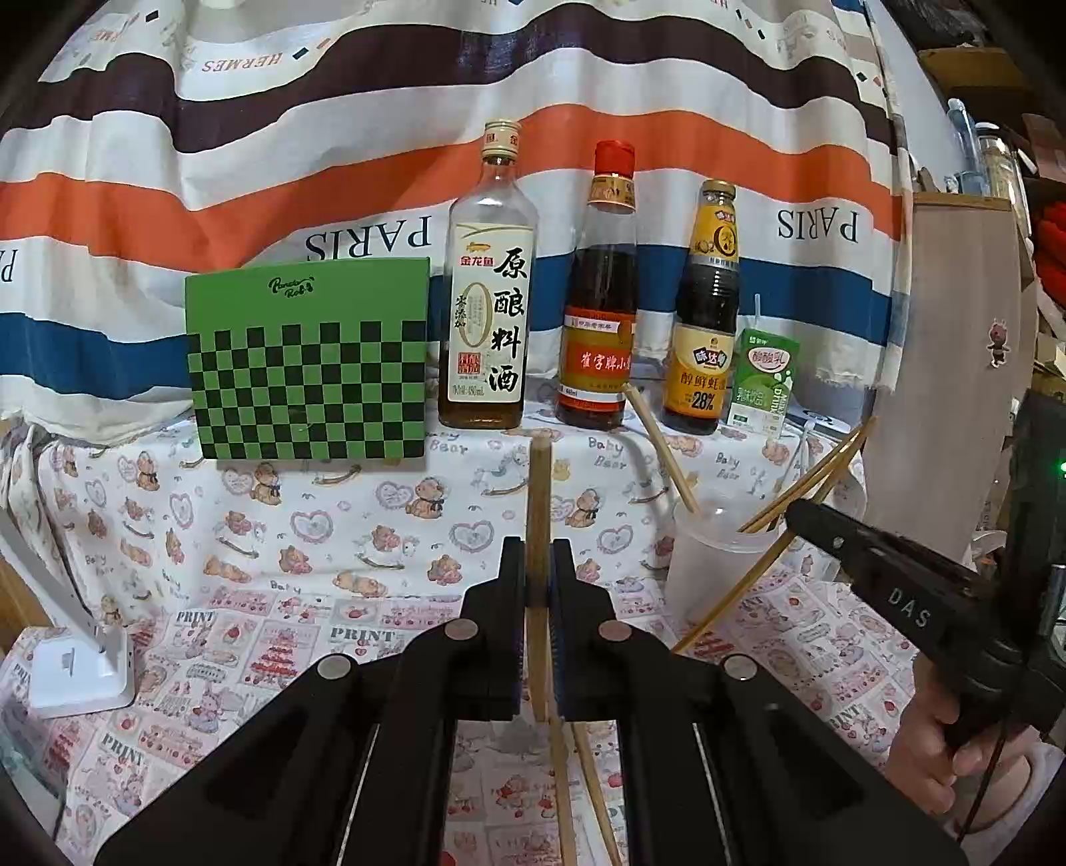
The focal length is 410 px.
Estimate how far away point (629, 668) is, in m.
0.066
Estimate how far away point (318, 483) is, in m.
0.279
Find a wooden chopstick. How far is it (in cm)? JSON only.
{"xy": [786, 539], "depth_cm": 18.5}
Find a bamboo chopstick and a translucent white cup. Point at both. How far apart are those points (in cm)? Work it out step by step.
Bamboo chopstick: pixel (631, 392), depth ≈ 32.8 cm
Translucent white cup: pixel (712, 557), depth ≈ 29.5 cm
Gap in the image plane ≈ 14.7 cm
Depth gap = 32.8 − 29.5 = 3.3 cm
Distance = √(gap in the image plane² + depth gap²) = √(14.7² + 3.3²) = 15.1 cm
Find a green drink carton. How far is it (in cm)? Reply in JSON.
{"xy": [764, 362], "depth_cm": 37.1}
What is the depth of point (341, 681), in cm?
6.1
